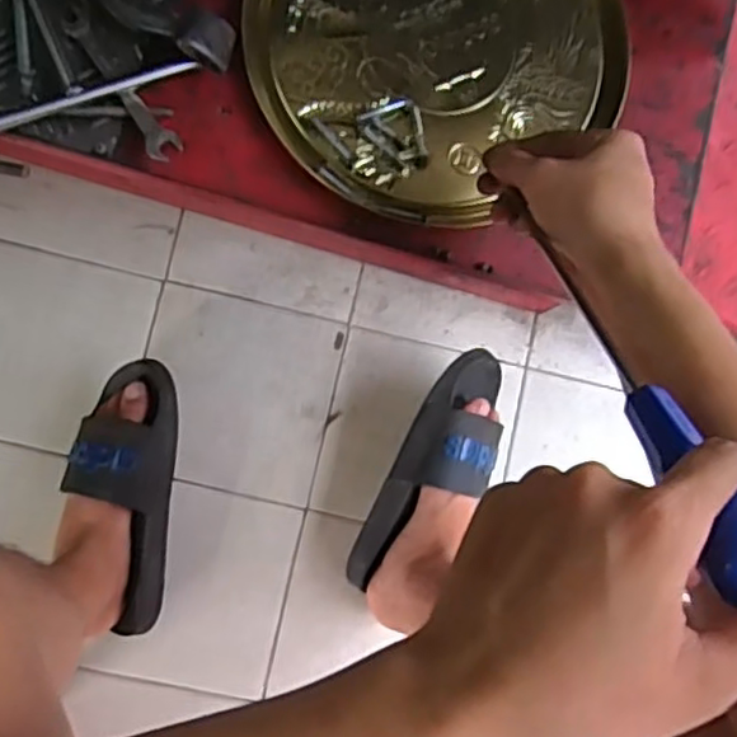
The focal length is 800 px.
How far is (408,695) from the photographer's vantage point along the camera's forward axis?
0.239m

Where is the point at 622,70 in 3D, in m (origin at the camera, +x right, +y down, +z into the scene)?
(0.177, -0.209, 0.564)

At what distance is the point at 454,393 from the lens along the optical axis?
753 millimetres

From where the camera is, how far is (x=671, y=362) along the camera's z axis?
1.181 ft

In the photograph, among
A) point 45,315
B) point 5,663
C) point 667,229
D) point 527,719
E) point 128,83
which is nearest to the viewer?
point 527,719

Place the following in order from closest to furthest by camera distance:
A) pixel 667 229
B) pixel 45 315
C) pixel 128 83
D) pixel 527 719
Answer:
1. pixel 527 719
2. pixel 128 83
3. pixel 667 229
4. pixel 45 315

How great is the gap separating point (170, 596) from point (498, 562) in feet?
2.037

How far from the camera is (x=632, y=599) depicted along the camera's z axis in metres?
0.234

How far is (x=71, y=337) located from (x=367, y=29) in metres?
0.453

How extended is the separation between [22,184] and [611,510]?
2.483 ft

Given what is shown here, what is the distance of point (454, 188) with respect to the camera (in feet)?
1.782

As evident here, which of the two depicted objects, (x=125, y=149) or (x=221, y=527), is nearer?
(x=125, y=149)

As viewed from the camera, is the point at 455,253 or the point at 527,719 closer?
the point at 527,719

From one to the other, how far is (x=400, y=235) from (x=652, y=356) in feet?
0.681

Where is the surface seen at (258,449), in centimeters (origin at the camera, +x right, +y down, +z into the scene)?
(-11.5, 8.4, 83.5)

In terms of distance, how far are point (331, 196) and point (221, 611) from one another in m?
0.480

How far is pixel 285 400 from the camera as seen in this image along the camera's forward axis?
84.3 centimetres

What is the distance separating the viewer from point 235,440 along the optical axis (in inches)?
32.71

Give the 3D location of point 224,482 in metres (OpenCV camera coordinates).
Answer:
(-0.150, 0.118, 0.827)

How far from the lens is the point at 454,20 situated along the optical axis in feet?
1.832

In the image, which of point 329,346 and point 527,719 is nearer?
point 527,719

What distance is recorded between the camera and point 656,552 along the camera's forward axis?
0.237 meters

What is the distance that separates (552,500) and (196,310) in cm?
64.3
